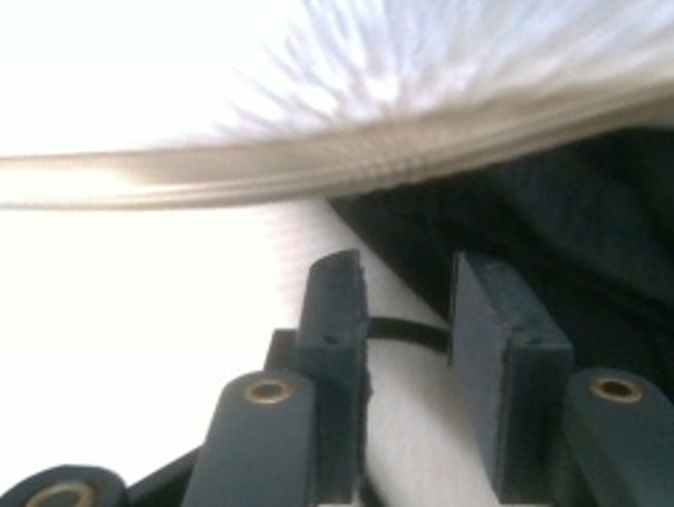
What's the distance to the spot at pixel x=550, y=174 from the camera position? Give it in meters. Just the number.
0.153
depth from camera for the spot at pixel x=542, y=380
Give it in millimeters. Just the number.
72
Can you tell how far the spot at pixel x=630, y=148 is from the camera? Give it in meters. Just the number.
0.156
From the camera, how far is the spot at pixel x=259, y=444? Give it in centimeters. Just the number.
6.0
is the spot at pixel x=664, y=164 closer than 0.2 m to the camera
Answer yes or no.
Yes
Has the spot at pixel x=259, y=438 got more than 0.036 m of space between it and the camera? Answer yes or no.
Yes
